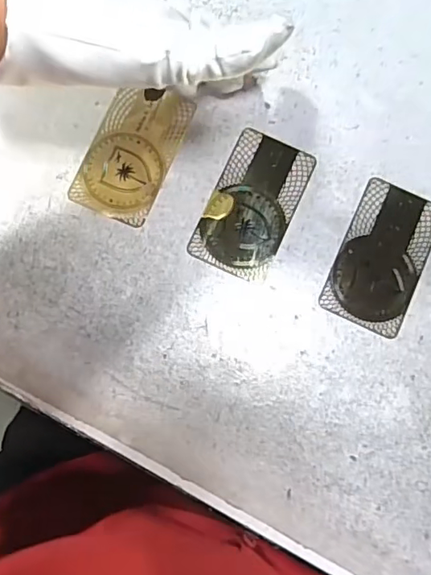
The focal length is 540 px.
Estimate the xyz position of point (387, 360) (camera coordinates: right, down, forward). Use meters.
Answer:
(0.098, 0.041, 0.309)

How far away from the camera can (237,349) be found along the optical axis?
0.305 m

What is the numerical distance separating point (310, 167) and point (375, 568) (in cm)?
22.4

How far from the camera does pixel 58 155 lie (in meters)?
0.314

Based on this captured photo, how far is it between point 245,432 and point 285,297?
0.079 metres

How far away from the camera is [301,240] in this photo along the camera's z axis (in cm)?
31.7

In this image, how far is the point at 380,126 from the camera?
33.1cm

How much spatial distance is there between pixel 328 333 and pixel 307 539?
11.0 centimetres

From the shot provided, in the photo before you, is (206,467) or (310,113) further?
(310,113)

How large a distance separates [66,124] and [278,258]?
0.151m

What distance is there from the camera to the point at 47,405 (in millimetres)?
295

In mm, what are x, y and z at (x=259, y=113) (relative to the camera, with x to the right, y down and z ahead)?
(27, -107, 326)

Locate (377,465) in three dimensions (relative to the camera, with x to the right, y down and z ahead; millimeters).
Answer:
(89, 97, 301)

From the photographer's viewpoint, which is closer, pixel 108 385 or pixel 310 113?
pixel 108 385

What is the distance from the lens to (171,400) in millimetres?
299

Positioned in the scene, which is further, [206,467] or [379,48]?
[379,48]

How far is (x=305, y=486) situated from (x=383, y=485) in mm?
43

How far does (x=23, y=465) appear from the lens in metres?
0.470

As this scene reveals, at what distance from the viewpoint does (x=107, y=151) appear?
0.315 metres

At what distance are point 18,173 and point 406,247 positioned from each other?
0.769 feet

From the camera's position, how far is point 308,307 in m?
0.312
